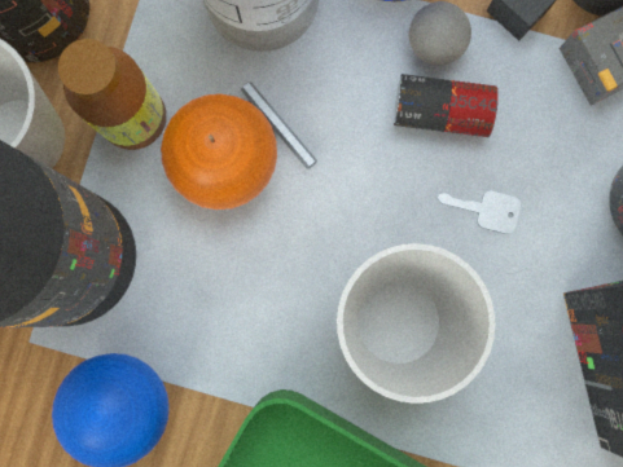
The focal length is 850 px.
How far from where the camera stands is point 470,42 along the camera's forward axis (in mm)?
558

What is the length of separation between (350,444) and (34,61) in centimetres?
31.9

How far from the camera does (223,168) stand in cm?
48.8

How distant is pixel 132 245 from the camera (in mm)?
537

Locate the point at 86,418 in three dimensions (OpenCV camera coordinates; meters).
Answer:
(-0.124, 0.102, 0.470)

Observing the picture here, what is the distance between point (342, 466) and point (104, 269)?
0.628 ft

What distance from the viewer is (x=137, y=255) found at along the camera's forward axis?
0.55 meters

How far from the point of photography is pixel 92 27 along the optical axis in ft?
1.85

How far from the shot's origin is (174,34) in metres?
0.56

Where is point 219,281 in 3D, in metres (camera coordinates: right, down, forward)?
(-0.059, 0.031, 0.543)

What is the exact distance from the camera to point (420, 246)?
442 millimetres

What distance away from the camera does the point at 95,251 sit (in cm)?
44.5
